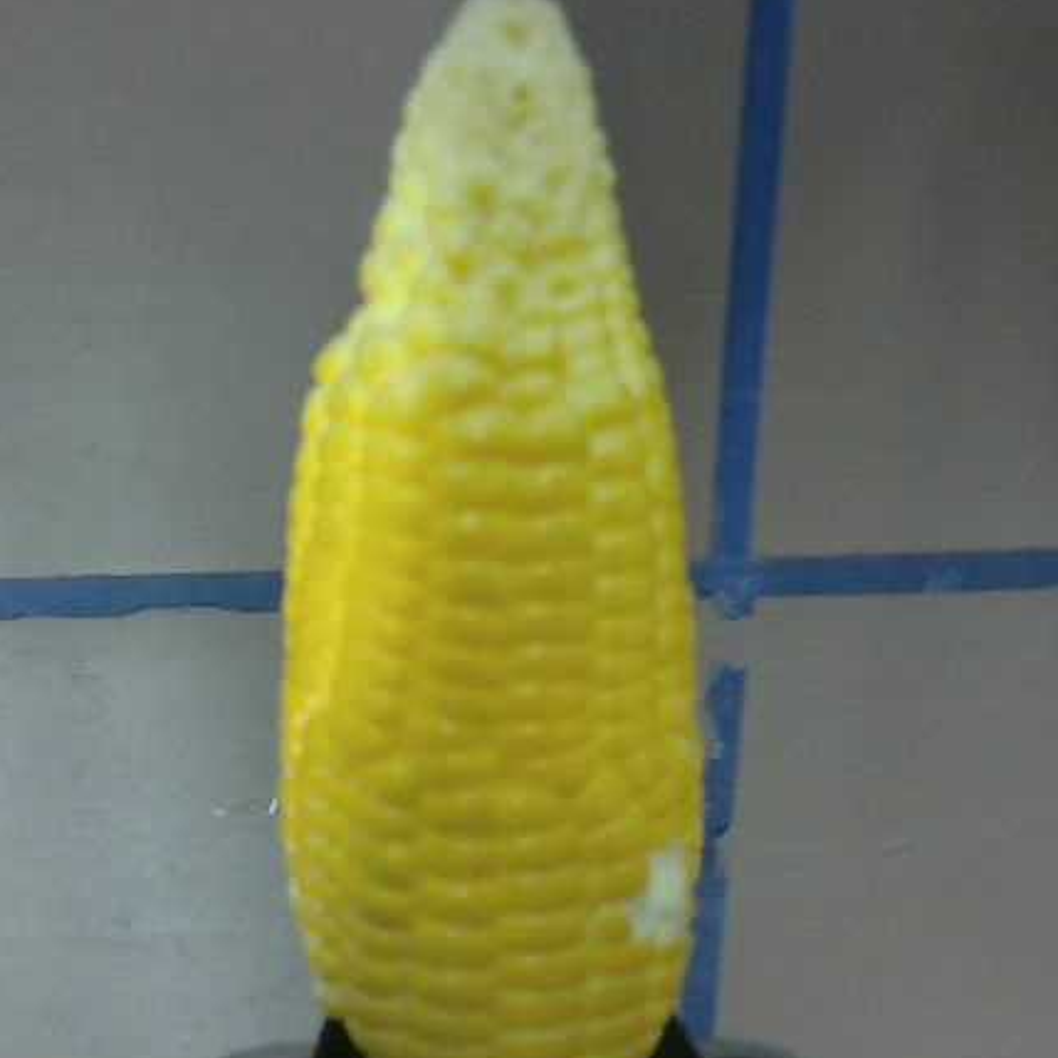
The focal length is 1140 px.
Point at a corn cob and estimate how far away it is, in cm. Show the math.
Location: (490, 789)
Edge pixels: (287, 580), (685, 580)
Span in pixels = 685 - 287 = 398 px
Physical span ~ 4.0 cm
Depth = focal length * physical span / span in pixels = 1140 * 4.0 / 398 = 11.5 cm
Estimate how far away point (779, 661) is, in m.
0.30
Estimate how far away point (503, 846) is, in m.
0.11
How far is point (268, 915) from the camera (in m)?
0.31
